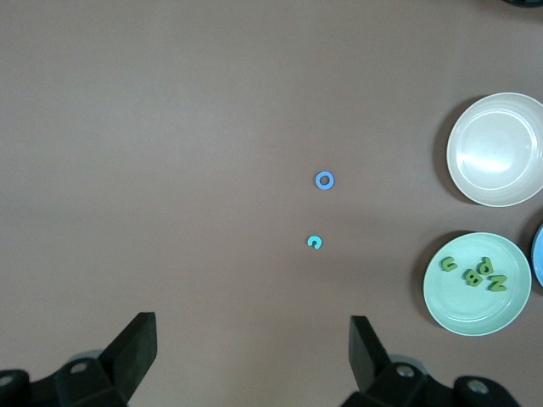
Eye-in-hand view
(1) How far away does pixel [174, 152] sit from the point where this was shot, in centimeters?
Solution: 59.5
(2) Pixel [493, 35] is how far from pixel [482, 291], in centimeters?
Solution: 46.5
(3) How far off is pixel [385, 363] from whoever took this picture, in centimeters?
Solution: 11.4
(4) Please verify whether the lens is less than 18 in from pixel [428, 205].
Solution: no
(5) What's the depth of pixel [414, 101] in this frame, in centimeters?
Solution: 58.5
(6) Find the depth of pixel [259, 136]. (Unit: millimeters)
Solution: 592
